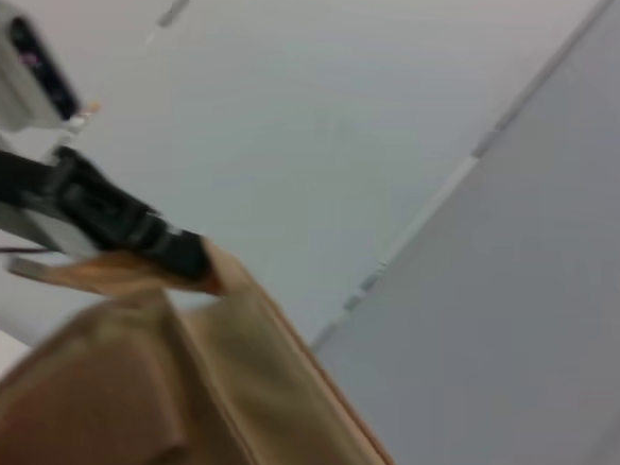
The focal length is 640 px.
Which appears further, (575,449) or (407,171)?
(407,171)

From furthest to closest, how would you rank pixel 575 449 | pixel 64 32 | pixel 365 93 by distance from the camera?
pixel 365 93, pixel 64 32, pixel 575 449

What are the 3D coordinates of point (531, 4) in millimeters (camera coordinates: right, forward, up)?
(280, 820, 288)

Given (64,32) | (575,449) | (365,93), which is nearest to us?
(575,449)

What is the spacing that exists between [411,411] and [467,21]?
0.478 meters

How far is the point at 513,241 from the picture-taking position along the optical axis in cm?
66.5

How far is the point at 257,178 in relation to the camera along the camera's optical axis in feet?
2.565

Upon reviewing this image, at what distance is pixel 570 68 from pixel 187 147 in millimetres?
441

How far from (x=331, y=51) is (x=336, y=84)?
0.126 ft

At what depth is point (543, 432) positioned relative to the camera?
0.515 meters

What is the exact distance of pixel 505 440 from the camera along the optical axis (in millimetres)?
546

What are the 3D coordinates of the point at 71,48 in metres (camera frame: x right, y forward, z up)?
(-0.250, 0.684, 0.193)

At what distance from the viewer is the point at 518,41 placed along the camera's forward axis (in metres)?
0.831

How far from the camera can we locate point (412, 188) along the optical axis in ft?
2.789

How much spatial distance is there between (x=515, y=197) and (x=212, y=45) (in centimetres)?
37.3

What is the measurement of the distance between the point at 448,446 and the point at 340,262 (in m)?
0.307

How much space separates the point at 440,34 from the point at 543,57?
14.7 cm

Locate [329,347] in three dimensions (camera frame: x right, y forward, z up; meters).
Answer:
(0.026, 0.838, -0.151)

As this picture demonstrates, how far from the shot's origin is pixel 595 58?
2.282ft

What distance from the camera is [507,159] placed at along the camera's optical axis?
0.731m

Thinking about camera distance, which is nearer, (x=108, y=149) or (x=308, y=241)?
(x=108, y=149)

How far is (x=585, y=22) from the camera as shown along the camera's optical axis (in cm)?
75.1
